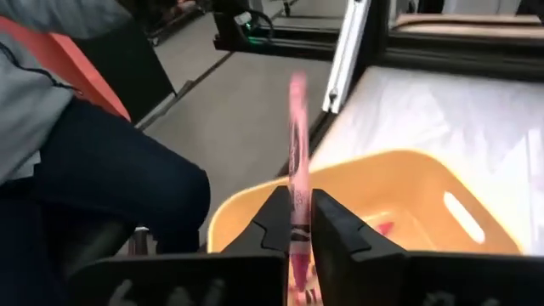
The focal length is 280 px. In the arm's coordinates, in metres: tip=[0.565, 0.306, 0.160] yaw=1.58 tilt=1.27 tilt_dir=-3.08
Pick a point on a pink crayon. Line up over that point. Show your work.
Pink crayon: at (297, 153)
Spot straight below the gripper: (300, 201)
Offset right in the image ≈ 0.001 m
Offset up in the image ≈ 0.011 m
Image right, in the arm's axes = (cos(yaw), sin(yaw)) = (cos(1.58), sin(1.58)) = (-0.009, 1.000)
Image up, in the arm's axes = (-sin(yaw), cos(yaw)) = (-1.000, -0.009)
Move = offset right * image right + offset up * image up = 0.001 * (-0.009, 1.000) + 0.011 * (-1.000, -0.009) = (-0.011, 0.001) m
New position = tip + move = (0.565, 0.306) + (-0.011, 0.001) = (0.554, 0.307) m
Length of the move = sqrt((-0.011)^2 + 0.001^2) = 0.011 m
Lined up before the move (within 0.02 m)? 0.011 < 0.02, so yes
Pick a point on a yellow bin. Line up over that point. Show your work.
Yellow bin: at (399, 184)
Spot straight below the gripper: (300, 201)
Offset right in the image ≈ 0.069 m
Offset up in the image ≈ 0.067 m
Image right, in the arm's axes = (cos(yaw), sin(yaw)) = (cos(1.58), sin(1.58)) = (-0.009, 1.000)
Image up, in the arm's axes = (-sin(yaw), cos(yaw)) = (-1.000, -0.009)
Move = offset right * image right + offset up * image up = 0.069 * (-0.009, 1.000) + 0.067 * (-1.000, -0.009) = (-0.068, 0.068) m
New position = tip + move = (0.565, 0.306) + (-0.068, 0.068) = (0.497, 0.374) m
Length of the move = sqrt((-0.068)^2 + 0.068^2) = 0.096 m
Lined up before the move (within 0.02 m)? 0.096 >= 0.02, so no
